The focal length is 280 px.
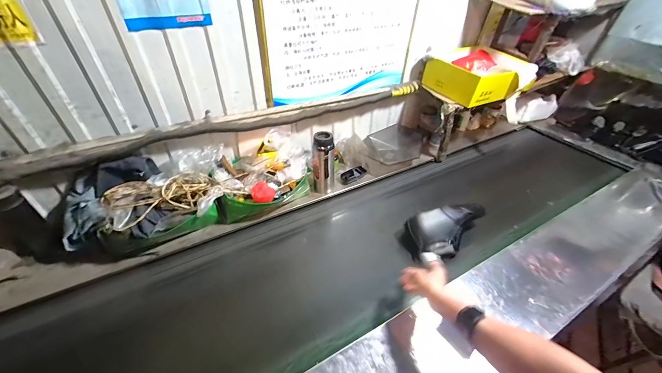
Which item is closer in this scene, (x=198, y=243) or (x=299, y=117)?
(x=198, y=243)

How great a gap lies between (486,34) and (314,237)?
107.7cm

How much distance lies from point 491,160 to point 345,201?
2.216ft

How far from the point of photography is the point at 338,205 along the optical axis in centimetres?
107.5

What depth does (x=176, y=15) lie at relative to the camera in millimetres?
705

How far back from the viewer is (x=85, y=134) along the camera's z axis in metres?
0.75

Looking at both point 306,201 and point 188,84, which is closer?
point 188,84

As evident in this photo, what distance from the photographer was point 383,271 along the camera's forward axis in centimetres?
85.5

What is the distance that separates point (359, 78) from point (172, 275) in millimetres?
910

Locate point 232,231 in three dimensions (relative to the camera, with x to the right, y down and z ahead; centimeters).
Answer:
(-32.1, 14.5, 91.4)

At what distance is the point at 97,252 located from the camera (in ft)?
2.64

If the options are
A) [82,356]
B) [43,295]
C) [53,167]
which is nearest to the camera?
[82,356]

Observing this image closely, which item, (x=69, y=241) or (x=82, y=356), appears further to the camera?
(x=69, y=241)

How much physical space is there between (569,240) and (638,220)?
330 mm

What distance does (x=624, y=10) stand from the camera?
38.57 inches

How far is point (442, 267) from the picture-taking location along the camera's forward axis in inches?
27.35

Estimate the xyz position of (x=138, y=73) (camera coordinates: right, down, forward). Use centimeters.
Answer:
(-50.2, -29.6, 73.4)

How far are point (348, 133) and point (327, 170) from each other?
274mm

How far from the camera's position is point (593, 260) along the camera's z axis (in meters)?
0.92

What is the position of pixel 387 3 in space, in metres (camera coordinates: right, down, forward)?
(0.185, -0.602, 0.927)

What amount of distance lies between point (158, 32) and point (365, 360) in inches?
36.73

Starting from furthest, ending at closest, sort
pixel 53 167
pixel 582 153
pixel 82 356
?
pixel 582 153 → pixel 53 167 → pixel 82 356

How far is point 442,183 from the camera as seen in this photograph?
47.32 inches
